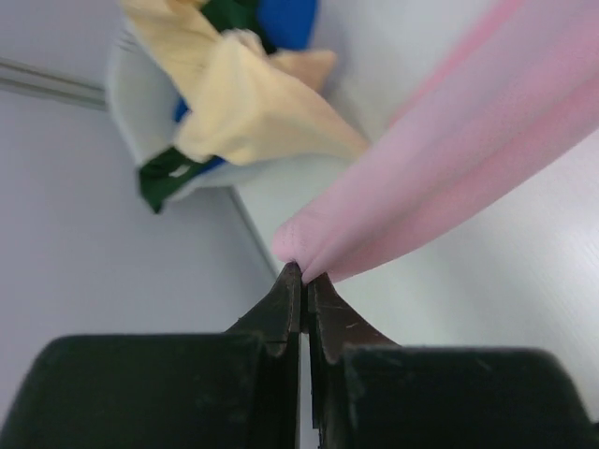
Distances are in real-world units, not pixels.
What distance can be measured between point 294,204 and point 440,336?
0.879 ft

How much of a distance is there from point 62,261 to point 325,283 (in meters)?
0.413

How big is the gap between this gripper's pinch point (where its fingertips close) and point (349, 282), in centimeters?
36.3

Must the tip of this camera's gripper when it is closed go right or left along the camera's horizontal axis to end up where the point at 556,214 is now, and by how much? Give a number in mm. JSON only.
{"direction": "right", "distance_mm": 251}

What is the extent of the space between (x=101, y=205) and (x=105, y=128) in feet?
0.527

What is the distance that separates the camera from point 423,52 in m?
0.430

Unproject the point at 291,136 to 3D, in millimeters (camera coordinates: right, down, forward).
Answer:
(-13, -90, 370)

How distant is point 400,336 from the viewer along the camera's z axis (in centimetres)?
46.2

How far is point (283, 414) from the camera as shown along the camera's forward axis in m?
0.060

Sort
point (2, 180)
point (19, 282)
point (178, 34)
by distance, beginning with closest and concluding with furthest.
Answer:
1. point (19, 282)
2. point (2, 180)
3. point (178, 34)

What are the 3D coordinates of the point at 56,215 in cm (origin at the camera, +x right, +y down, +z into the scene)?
(-30.2, -1.2, 44.1)

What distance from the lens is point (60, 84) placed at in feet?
1.800

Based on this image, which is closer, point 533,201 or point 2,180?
point 533,201

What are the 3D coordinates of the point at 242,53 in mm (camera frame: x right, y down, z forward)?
(-54, -152, 321)

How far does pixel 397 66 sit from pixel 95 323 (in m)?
0.463

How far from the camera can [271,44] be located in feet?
1.212

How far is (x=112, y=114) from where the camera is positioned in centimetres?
56.2

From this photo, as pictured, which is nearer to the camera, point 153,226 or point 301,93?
point 301,93

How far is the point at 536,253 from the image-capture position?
372mm

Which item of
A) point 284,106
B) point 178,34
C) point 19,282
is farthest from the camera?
point 178,34

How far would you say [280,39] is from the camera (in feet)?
1.184

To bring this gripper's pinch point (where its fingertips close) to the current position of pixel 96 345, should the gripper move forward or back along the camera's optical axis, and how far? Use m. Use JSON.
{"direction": "back", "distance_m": 0.115}

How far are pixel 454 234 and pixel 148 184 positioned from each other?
1.289 ft

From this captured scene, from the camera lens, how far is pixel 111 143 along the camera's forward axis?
1.876ft

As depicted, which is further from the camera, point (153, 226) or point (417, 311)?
point (153, 226)

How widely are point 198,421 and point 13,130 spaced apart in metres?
0.588

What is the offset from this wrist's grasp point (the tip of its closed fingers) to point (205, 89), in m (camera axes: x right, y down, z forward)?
(-0.097, -0.152, 0.206)
